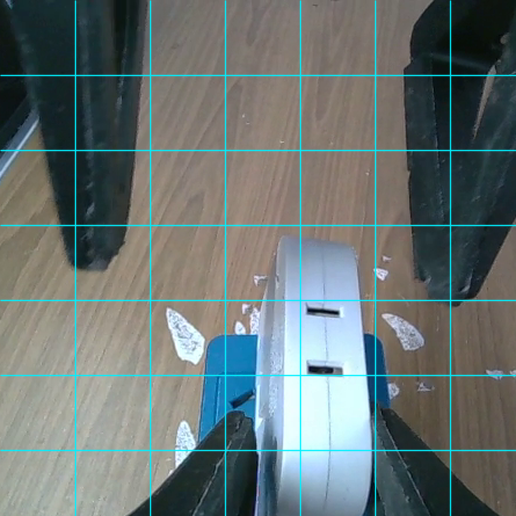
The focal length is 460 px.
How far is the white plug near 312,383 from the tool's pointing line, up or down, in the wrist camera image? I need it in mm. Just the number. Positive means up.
+17

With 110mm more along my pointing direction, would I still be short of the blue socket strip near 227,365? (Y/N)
N.

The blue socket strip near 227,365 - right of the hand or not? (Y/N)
N.

